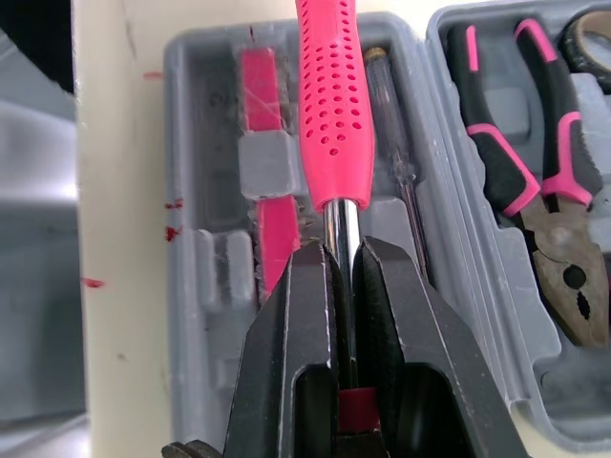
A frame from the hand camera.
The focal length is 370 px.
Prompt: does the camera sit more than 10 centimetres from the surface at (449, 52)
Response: yes

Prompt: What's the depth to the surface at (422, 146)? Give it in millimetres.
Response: It's roughly 158 millimetres from the lens.

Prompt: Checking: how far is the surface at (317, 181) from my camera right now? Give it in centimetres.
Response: 10 centimetres from the camera.

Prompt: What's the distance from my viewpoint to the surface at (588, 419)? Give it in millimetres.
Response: Roughly 136 millimetres.

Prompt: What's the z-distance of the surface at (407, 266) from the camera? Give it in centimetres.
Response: Estimated at 7 centimetres.

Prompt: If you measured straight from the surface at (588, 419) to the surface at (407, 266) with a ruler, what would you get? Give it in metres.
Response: Just about 0.12 metres.

